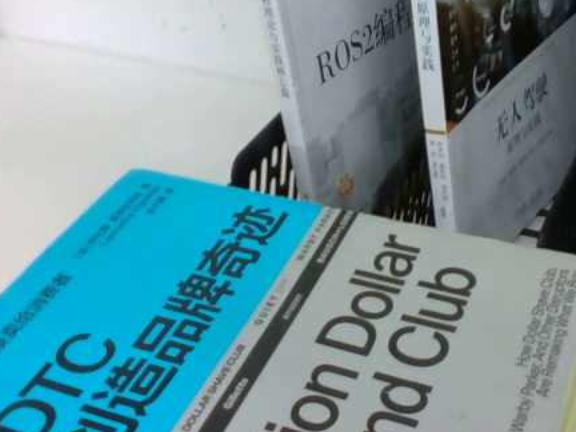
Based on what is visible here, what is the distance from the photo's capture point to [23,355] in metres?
0.31

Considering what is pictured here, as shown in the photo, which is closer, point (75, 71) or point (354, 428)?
point (354, 428)

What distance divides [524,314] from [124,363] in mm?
152

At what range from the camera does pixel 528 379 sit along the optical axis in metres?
0.28

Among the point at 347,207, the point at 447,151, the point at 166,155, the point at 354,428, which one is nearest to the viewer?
the point at 354,428

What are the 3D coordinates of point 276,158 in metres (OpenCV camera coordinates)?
(-0.007, -0.034, 0.474)

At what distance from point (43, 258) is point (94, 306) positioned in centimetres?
4.5

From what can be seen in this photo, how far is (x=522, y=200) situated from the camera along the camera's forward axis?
511 millimetres

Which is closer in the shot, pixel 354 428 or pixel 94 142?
pixel 354 428

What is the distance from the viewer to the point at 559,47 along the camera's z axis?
0.52 meters

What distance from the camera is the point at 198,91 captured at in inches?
27.86

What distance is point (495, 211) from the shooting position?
18.95 inches

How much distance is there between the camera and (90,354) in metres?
0.31

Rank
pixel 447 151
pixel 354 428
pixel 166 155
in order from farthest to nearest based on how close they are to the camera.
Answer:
1. pixel 166 155
2. pixel 447 151
3. pixel 354 428

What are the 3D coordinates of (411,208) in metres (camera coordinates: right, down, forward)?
(0.071, -0.004, 0.464)

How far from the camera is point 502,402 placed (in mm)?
270

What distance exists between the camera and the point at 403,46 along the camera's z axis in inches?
20.66

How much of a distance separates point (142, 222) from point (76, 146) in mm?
298

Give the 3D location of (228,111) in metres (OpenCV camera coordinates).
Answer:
(-0.049, -0.086, 0.679)

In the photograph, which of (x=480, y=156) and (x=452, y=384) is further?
(x=480, y=156)

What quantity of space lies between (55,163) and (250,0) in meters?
0.21

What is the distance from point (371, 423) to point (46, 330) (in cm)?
13.7

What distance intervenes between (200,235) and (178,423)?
10.9 centimetres
